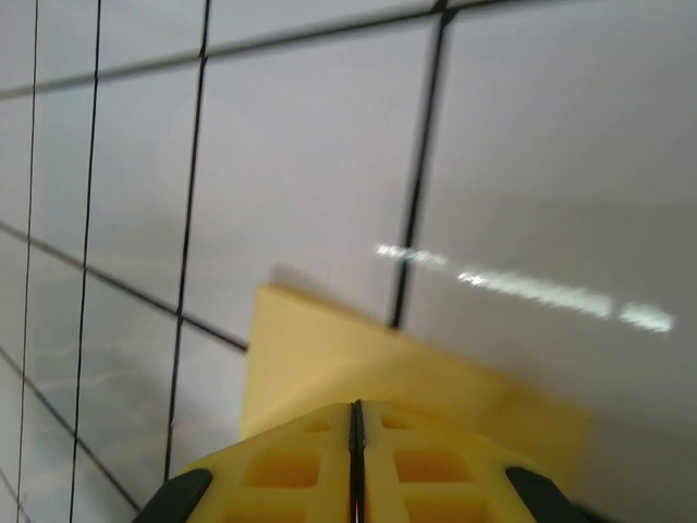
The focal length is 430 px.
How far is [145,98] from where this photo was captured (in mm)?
187

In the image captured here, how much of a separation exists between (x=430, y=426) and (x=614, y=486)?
0.037m

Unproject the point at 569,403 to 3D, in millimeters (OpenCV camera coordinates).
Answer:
(43, 27, 83)

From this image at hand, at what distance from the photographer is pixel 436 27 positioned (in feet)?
0.327

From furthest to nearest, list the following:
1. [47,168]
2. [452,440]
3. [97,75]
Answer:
[47,168]
[97,75]
[452,440]

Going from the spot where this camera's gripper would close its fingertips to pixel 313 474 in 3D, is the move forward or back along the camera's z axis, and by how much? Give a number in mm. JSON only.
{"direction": "back", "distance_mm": 23}

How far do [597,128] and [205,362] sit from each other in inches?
5.65

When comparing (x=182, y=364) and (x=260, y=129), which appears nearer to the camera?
(x=260, y=129)

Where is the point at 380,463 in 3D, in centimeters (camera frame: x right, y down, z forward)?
(0.5, 3.0, 6.4)

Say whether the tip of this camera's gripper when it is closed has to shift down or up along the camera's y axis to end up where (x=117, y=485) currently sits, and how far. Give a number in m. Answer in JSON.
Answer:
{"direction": "down", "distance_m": 0.076}

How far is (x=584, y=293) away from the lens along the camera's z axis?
0.267 ft

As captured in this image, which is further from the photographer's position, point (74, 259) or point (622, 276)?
point (74, 259)

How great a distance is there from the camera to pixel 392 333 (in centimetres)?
10.8

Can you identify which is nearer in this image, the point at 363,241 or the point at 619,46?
the point at 619,46

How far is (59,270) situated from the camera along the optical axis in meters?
0.258

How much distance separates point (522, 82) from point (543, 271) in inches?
1.54

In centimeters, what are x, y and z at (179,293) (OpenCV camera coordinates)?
(-6.8, 1.1, 17.2)

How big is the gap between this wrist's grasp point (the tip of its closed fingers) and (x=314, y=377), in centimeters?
3.1

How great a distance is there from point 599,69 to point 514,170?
0.023m

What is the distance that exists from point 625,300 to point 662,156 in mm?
26

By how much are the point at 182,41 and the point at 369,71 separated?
0.097 m

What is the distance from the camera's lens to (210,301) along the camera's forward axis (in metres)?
0.159

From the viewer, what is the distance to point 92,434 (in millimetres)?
232

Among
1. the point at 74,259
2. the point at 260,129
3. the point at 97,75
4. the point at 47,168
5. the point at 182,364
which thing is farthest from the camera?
the point at 47,168

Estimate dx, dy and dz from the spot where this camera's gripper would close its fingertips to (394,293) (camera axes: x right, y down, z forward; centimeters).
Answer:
(1.0, -2.8, 1.5)

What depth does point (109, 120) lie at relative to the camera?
0.691ft

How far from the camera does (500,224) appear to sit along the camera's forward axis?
9.1 centimetres
